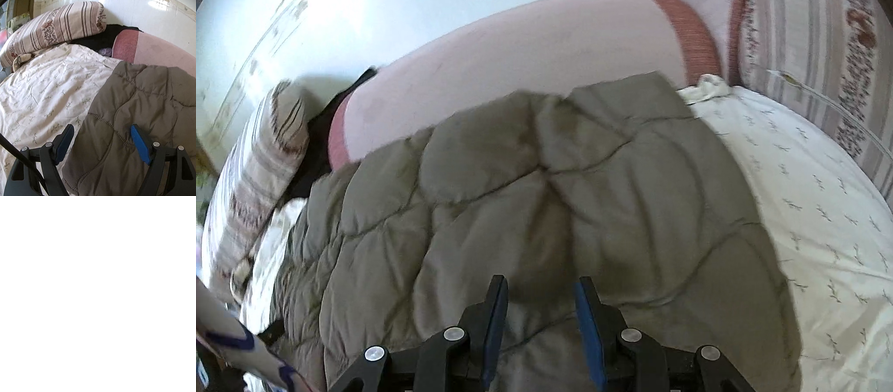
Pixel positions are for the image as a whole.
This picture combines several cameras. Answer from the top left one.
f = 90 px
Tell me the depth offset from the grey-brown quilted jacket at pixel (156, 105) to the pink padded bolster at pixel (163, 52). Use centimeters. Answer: 16.6 centimeters
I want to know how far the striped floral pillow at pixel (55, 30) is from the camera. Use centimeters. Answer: 31.5 centimeters
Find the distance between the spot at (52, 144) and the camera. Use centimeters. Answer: 7.1 centimeters
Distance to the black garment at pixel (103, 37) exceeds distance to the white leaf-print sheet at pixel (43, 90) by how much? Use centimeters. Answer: 15.1 centimeters
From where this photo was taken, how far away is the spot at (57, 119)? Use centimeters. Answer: 19.0 centimeters
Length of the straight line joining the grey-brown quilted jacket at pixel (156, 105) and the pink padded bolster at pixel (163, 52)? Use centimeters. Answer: 32.6 centimeters
